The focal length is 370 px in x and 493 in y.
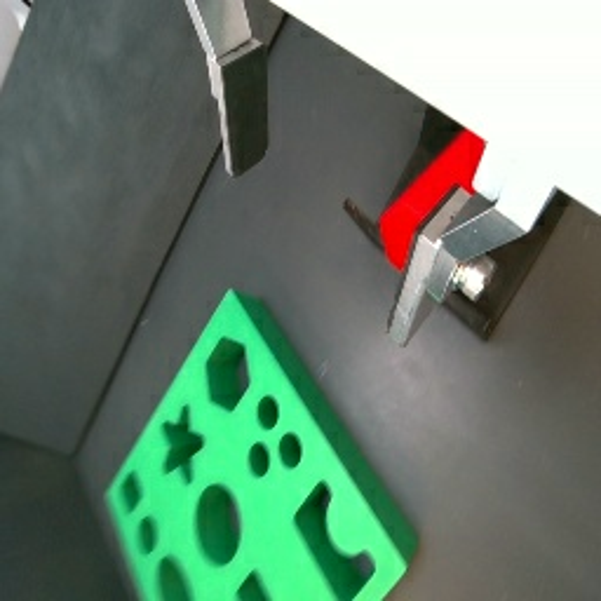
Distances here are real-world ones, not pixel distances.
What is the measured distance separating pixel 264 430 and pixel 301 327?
0.290 ft

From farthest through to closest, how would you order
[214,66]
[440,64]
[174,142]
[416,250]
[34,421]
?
[34,421]
[174,142]
[214,66]
[416,250]
[440,64]

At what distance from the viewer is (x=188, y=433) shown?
400 millimetres

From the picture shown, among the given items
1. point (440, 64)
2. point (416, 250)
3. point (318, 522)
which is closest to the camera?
point (440, 64)

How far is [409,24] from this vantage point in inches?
2.94

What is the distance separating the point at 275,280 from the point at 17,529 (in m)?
0.37

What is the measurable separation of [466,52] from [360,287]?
0.28 meters

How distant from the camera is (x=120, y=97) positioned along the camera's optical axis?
40.4 centimetres

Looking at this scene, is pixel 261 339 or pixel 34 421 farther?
pixel 34 421

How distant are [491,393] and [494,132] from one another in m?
0.26

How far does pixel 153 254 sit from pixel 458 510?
1.270ft

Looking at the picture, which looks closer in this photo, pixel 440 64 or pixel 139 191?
pixel 440 64

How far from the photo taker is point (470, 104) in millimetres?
71

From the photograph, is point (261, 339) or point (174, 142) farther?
point (174, 142)

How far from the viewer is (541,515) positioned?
0.26 meters

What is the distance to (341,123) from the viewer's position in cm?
37.4

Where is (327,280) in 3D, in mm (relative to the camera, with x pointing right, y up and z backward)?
(33, 17, -362)

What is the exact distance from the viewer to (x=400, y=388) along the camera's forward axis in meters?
0.32

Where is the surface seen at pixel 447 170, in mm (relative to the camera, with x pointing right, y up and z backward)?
(102, 66, -243)

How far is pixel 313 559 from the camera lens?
0.940 feet

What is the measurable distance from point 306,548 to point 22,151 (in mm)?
423

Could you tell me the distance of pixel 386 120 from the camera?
35.2cm

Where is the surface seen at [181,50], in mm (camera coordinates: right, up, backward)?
(-123, 210, -404)
